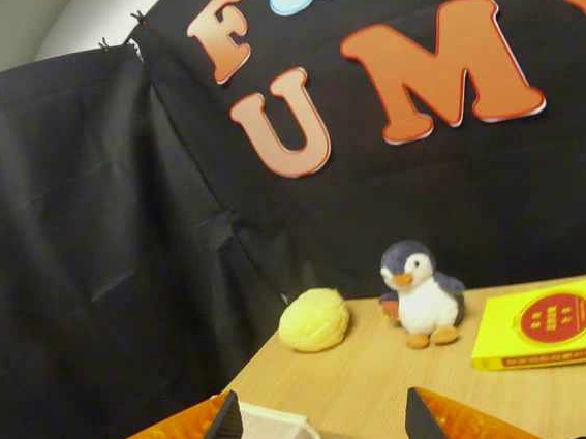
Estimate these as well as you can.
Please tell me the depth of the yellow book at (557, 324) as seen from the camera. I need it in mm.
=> 449 mm
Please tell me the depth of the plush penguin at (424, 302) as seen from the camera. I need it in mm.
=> 627 mm
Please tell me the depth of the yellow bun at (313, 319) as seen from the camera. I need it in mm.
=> 732 mm
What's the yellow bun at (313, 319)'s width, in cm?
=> 15.5 cm
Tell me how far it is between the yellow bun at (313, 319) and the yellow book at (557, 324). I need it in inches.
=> 19.5 in
